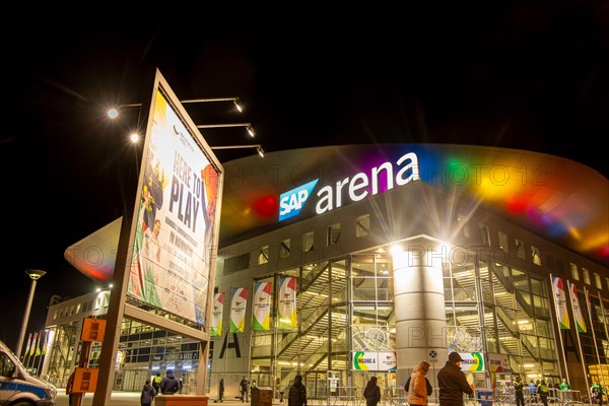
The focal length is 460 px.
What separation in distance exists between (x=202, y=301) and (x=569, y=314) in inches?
1528

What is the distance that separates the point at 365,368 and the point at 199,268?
1938 centimetres

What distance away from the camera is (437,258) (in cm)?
2792

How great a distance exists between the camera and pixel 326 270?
33.9 meters

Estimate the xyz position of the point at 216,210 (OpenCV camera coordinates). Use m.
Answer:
(-2.60, 0.23, 13.56)

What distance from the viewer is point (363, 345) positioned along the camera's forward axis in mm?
29094

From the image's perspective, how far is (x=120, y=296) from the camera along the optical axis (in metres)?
7.84

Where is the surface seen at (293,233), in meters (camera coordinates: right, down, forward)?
(-0.84, 2.45, 36.31)

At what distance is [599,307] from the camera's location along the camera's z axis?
1842 inches

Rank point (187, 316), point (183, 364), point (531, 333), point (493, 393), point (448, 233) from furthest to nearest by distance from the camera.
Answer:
1. point (183, 364)
2. point (531, 333)
3. point (448, 233)
4. point (493, 393)
5. point (187, 316)

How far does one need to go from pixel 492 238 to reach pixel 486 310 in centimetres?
515

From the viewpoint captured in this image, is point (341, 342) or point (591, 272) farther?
point (591, 272)

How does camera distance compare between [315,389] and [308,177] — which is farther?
[308,177]

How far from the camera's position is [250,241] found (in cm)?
4022

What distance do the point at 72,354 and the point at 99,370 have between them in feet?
236

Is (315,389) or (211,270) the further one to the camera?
(315,389)

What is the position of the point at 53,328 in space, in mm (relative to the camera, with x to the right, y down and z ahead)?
(-42910, 21412, 78250)

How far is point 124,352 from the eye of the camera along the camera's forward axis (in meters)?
46.6

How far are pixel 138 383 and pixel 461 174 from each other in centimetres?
3932

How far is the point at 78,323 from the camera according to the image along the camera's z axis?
2682 inches

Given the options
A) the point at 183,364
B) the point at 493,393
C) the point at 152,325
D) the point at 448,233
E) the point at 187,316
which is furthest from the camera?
the point at 183,364

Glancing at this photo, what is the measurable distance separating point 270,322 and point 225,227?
1381 centimetres

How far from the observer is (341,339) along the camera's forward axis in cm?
3198
